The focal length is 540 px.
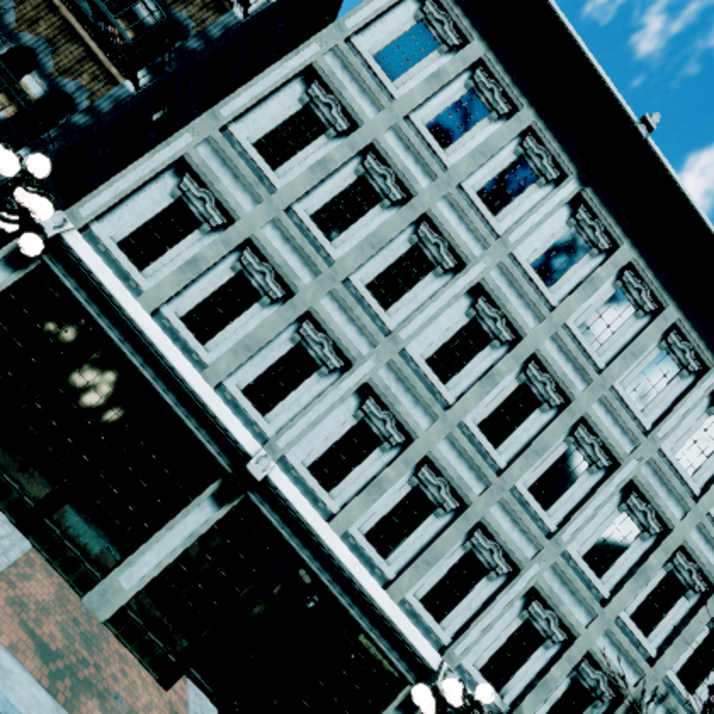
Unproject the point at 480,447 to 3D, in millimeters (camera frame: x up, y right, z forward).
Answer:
(-1773, 2290, 10612)

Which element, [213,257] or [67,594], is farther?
[213,257]

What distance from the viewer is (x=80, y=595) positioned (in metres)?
7.88

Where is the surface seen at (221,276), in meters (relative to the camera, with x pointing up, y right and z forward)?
(1.38, -2.39, 9.43)

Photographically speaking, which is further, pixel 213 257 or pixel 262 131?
pixel 262 131

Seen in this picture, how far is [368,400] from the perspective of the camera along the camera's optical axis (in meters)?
9.87

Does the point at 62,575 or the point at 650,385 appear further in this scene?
the point at 650,385

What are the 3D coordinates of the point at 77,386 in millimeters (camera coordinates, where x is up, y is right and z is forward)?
(-484, -4574, 8380)

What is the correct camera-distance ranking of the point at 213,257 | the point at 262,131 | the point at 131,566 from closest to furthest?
the point at 131,566
the point at 213,257
the point at 262,131

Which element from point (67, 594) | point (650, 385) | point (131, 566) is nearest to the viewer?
point (67, 594)

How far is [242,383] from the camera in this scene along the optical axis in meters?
9.27

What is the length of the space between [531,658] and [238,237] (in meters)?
9.50

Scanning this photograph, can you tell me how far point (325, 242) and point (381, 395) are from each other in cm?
295

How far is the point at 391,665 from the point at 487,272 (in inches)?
293

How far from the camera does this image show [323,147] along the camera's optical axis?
34.3ft

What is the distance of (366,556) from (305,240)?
5755 mm

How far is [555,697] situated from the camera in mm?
10354

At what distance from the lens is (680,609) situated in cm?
1158

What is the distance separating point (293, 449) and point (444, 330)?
370 cm

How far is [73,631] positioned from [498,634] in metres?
7.53

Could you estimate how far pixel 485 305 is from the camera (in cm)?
1093

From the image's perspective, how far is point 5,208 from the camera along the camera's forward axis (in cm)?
562

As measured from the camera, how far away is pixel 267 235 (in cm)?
970
